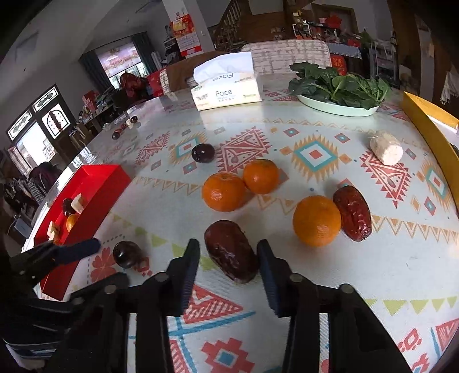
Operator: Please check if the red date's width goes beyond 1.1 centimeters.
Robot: yes
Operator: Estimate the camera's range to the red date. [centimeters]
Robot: 10.7 centimeters
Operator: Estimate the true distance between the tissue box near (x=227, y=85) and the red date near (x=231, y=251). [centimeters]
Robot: 31.4 centimeters
